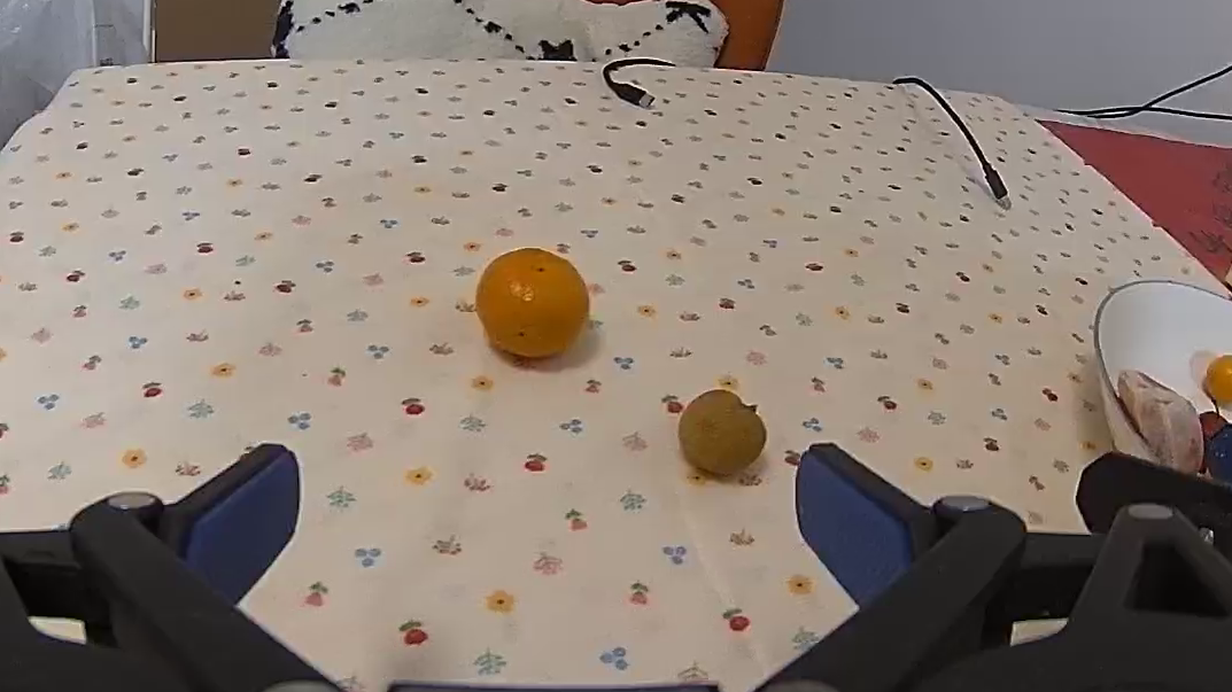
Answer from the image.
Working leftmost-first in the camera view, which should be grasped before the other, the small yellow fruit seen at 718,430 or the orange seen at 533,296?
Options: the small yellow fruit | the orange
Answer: the orange
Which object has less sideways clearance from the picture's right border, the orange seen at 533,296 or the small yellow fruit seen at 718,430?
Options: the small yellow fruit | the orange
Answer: the small yellow fruit
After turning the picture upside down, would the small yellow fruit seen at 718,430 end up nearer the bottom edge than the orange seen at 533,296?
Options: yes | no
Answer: no
